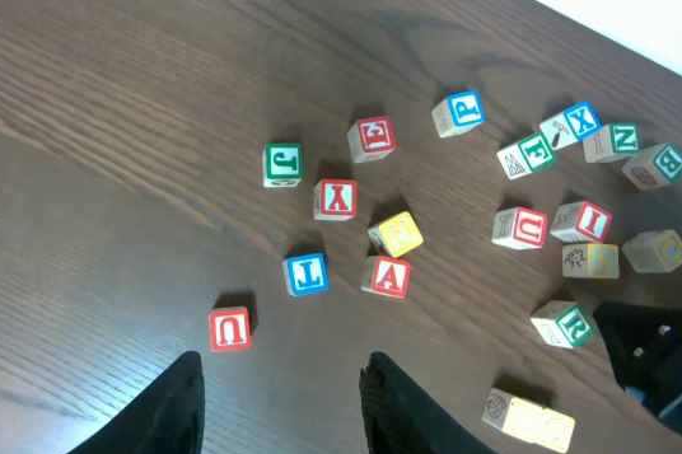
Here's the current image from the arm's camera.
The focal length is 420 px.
**In the real world, how wide is the yellow block at [400, 229]? [cm] Leave out the unit.**
3.0

**Please tell me the depth of the yellow block at [400, 229] as seen from the camera. [cm] Leave out the unit.**
34.4

